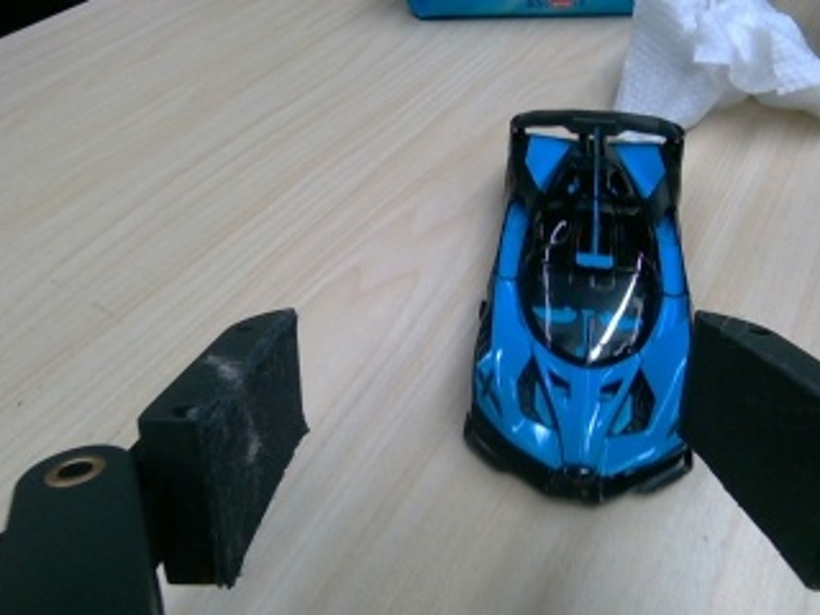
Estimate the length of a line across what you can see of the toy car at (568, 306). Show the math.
True size ≈ 6.5 cm
Edges: (483, 306), (688, 306)
Apparent size = 688 - 483 = 205 px
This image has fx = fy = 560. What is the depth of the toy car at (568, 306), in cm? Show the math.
Depth = focal length × true size / apparent size = 560 × 6.5 / 205 = 17.8 cm
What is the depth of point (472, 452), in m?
0.173
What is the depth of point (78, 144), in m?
0.288
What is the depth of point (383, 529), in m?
0.159
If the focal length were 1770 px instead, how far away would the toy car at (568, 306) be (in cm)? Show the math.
Depth = focal length × true size / apparent size = 1770 × 6.5 / 205 = 56.1 cm
